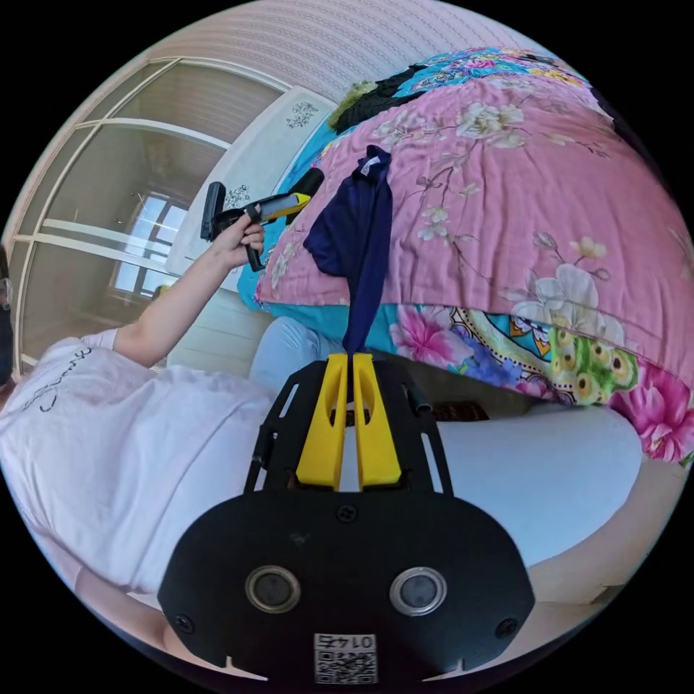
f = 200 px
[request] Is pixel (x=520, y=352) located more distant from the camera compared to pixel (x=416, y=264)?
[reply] no
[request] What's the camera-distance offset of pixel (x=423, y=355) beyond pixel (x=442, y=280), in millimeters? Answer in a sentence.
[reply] From the viewpoint, pixel (x=423, y=355) is farther than pixel (x=442, y=280) by approximately 57 millimeters.
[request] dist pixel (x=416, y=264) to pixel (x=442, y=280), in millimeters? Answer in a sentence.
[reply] Pixel (x=416, y=264) and pixel (x=442, y=280) sit about 49 millimeters from each other.
